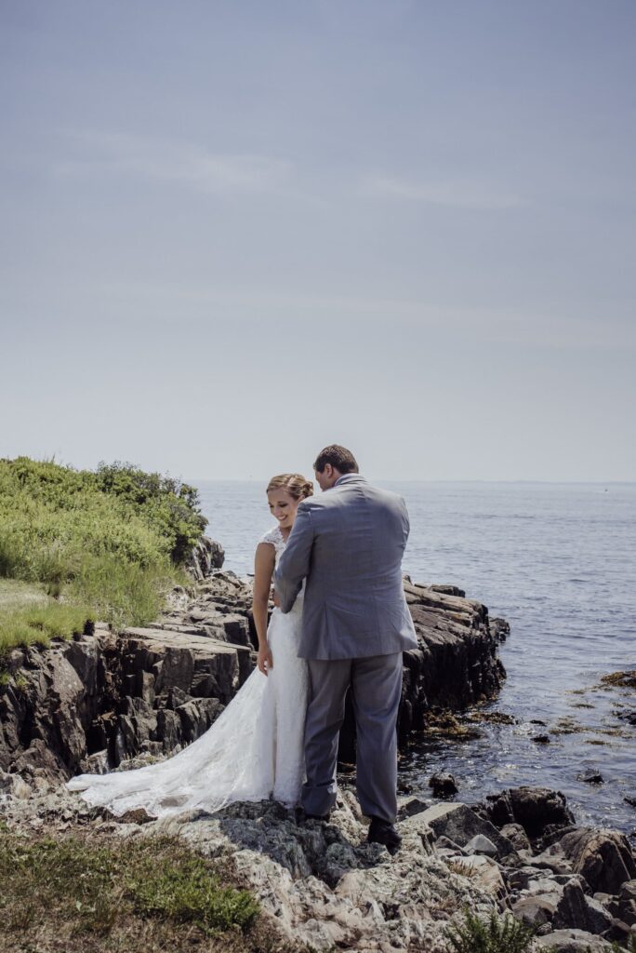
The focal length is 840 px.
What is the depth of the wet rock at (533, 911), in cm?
688.3
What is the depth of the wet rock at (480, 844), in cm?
926.6
